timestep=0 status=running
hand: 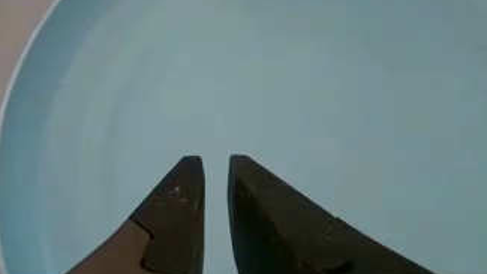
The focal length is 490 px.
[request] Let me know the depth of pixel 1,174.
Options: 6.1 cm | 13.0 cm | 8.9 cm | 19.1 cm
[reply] 19.1 cm
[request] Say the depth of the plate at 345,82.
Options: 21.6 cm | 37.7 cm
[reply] 21.6 cm
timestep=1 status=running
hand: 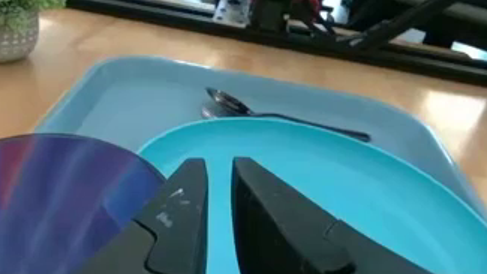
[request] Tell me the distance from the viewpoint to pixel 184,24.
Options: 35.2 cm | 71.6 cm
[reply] 71.6 cm
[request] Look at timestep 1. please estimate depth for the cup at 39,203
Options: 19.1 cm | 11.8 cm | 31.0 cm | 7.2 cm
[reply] 19.1 cm
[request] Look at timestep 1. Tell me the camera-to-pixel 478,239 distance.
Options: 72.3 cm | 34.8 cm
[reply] 34.8 cm
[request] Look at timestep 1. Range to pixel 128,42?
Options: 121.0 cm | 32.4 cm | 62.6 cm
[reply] 62.6 cm
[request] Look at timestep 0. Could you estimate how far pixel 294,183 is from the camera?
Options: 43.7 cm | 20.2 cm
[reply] 20.2 cm
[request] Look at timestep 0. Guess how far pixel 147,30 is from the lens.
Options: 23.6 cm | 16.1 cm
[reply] 23.6 cm
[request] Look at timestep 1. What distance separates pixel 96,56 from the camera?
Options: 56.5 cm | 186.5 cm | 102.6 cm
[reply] 56.5 cm
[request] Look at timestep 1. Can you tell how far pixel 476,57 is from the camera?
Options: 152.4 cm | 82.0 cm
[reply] 82.0 cm
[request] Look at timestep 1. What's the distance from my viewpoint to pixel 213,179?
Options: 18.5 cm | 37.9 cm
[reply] 37.9 cm
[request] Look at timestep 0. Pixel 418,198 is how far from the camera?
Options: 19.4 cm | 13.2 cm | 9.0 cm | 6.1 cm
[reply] 19.4 cm
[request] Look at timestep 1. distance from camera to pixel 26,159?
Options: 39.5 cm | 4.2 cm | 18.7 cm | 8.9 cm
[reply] 18.7 cm
